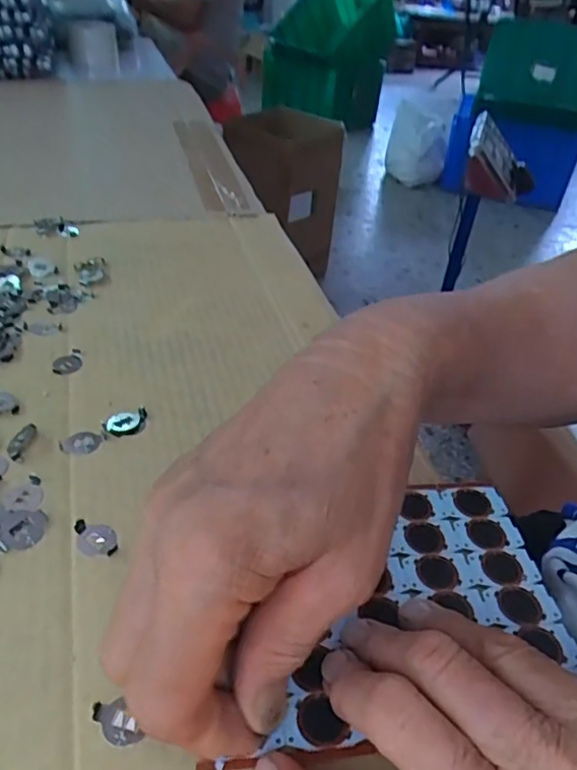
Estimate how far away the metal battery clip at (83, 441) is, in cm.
30.4
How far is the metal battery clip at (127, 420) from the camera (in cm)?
31.8
